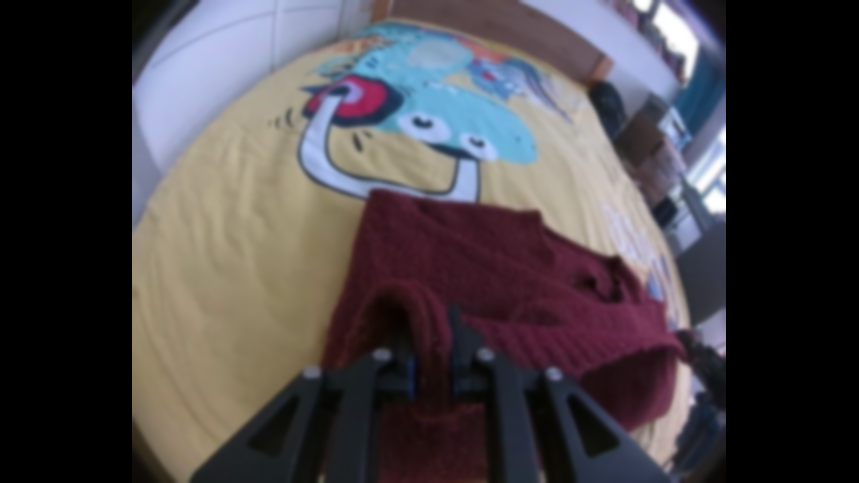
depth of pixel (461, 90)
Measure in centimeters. about 47.0 cm
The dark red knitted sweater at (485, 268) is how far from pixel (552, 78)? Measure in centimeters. about 130.3 cm
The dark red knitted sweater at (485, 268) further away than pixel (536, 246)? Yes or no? no
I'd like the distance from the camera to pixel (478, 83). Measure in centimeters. about 56.1 cm
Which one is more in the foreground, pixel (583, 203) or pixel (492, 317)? pixel (492, 317)
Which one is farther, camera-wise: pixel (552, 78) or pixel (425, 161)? pixel (552, 78)
